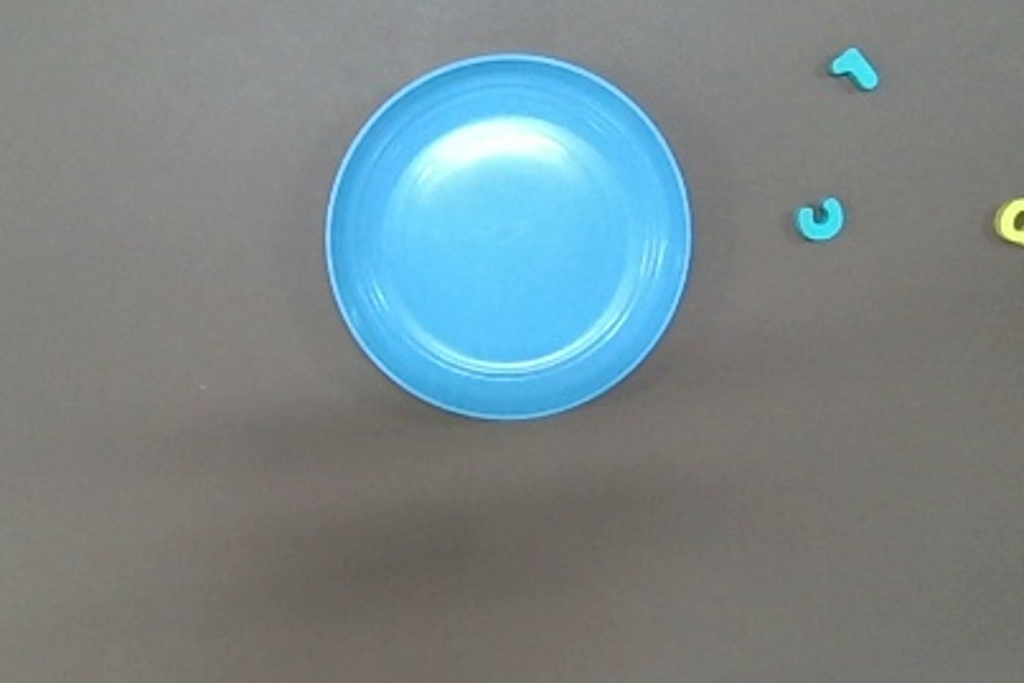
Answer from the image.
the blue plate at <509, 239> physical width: 20 cm
